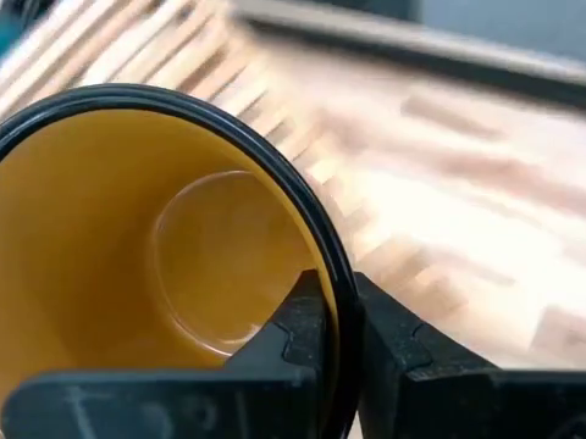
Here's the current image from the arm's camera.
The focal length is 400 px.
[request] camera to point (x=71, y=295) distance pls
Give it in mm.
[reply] About 147 millimetres
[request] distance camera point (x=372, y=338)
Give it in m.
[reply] About 0.079 metres
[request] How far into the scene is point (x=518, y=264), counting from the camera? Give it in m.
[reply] About 0.378 metres
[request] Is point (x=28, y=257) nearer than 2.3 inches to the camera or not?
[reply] Nope
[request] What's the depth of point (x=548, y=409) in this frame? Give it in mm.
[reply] About 35 millimetres
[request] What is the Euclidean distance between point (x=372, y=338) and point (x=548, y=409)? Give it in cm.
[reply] About 4.5 centimetres
